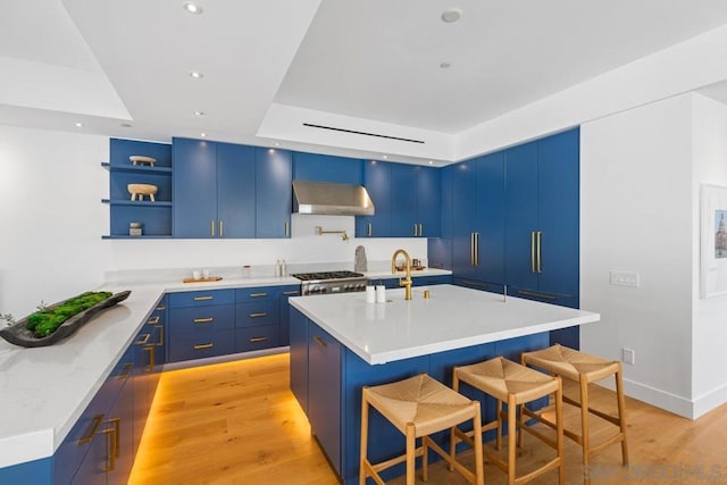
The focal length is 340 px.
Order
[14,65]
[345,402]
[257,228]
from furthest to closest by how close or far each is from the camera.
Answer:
1. [257,228]
2. [14,65]
3. [345,402]

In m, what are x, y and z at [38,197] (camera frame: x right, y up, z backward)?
(-3.19, 0.45, -3.32)

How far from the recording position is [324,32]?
235 cm

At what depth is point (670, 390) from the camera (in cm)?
264

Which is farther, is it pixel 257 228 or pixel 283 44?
pixel 257 228

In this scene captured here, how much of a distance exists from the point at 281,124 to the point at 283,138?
14 cm

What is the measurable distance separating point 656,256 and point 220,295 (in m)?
3.99

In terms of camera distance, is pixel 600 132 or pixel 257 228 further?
pixel 257 228

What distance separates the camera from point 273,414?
263 centimetres

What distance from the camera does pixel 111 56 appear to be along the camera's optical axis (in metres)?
2.00

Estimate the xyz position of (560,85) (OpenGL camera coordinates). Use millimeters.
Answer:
(1882, 1497, -3230)

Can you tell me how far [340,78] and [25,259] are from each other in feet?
11.4

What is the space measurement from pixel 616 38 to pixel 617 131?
32.1 inches

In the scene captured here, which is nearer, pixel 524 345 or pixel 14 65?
pixel 524 345

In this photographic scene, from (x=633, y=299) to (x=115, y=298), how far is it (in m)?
4.03

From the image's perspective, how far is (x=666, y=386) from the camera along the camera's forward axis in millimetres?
2670

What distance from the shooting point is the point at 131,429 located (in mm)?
1791

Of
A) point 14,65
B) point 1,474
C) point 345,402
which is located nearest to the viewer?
point 1,474

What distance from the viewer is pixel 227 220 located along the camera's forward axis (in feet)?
12.7

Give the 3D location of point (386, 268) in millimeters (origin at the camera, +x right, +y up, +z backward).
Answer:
(351, -394, -5105)

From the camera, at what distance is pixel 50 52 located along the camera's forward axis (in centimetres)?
254

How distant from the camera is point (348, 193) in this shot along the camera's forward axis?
4359 millimetres

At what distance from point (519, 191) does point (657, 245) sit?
4.69 feet
